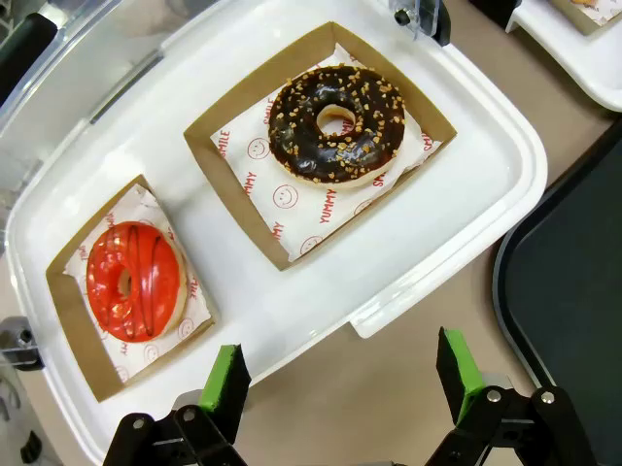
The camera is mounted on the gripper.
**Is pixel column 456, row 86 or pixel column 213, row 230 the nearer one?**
Pixel column 456, row 86, by the look of it.

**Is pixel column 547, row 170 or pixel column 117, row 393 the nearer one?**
Pixel column 547, row 170, by the look of it.

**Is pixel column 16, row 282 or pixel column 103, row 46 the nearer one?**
Pixel column 103, row 46, by the look of it.

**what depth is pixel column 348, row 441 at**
I'd estimate 22.2 cm.

